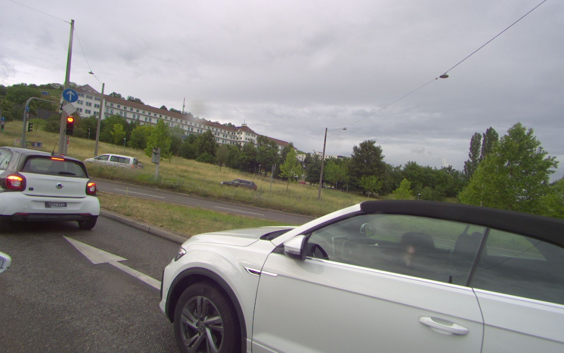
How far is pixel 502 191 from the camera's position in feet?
94.5

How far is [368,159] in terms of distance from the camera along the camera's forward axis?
75.2 metres

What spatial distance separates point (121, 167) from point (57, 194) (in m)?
21.1

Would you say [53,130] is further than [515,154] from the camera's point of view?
Yes

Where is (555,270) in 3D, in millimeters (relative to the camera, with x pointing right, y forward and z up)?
(2157, 2298, -654)

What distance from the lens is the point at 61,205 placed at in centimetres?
557

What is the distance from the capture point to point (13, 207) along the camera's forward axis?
5048 millimetres

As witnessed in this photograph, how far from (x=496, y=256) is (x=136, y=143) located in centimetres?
8293

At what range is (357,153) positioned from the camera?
253ft

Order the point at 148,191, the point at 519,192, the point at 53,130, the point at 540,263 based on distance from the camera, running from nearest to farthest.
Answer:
the point at 540,263
the point at 148,191
the point at 519,192
the point at 53,130

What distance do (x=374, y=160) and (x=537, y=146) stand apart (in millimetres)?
50518

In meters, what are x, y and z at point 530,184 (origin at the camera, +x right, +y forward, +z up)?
(22.89, 26.89, -0.02)

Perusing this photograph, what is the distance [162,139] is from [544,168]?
4598 cm

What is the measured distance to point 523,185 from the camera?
90.6 feet

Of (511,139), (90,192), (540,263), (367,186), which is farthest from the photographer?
(367,186)

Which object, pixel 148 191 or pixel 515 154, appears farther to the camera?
pixel 515 154

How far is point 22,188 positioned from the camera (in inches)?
203

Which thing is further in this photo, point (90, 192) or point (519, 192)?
point (519, 192)

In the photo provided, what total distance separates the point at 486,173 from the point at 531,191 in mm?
4699

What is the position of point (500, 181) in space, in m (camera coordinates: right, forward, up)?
(19.77, 26.35, 0.21)

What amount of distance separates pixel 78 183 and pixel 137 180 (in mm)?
16840

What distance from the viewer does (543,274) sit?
7.63 ft

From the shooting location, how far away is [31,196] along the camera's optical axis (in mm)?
5275
